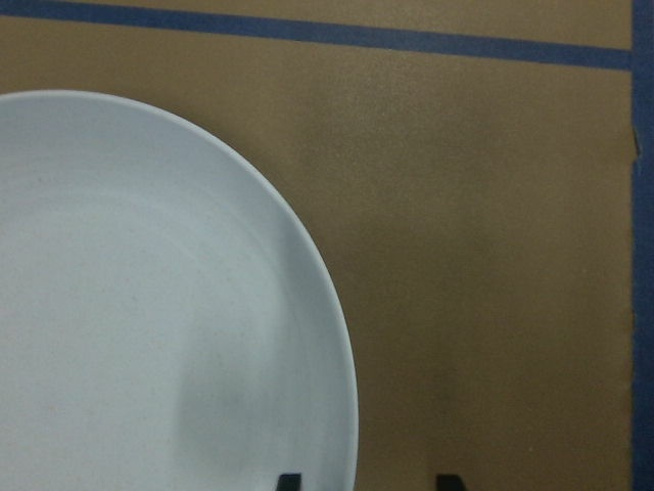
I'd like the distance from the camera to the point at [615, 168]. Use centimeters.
The point at [615, 168] sits about 19.0 cm away.
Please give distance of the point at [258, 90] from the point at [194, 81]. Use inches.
Roughly 1.1 in in a straight line.
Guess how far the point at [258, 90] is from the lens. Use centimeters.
Somewhere near 20.3 cm.
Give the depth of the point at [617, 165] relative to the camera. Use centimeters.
Approximately 19.1 cm.
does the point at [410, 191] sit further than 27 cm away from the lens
nope
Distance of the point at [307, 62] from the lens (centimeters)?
About 20.5 cm from the camera.
